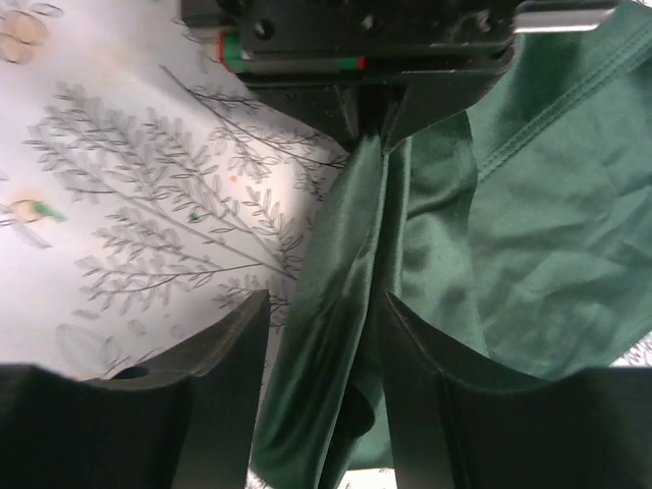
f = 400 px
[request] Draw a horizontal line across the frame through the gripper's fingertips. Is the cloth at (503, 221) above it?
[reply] Yes.
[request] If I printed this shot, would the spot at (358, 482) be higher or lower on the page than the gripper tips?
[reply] Lower.
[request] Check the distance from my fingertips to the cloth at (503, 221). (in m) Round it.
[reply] About 0.12 meters.
